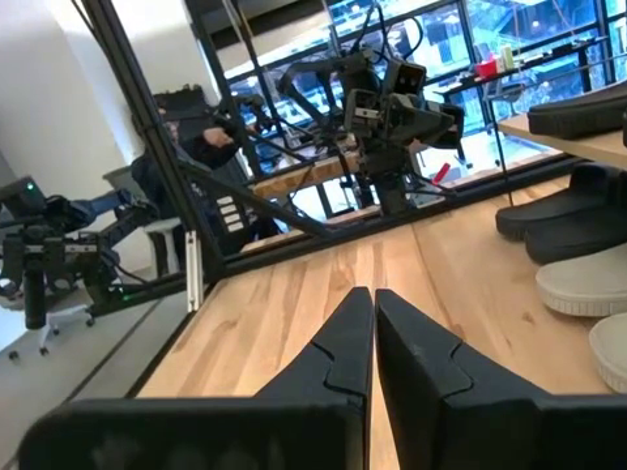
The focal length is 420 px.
direct distance point [517, 127]–point [532, 33] (cm): 441.0
point [246, 265] camera range (cm): 82.2
camera-to-point [281, 283] distance (cm): 69.6
line length point [281, 283] to point [344, 323] (cm): 61.9
farther from viewpoint point [344, 323] vs point [517, 127]: point [517, 127]
lens-to-point [532, 33] distance (cm): 400.7
more distant: point [371, 222] or point [101, 98]: point [101, 98]
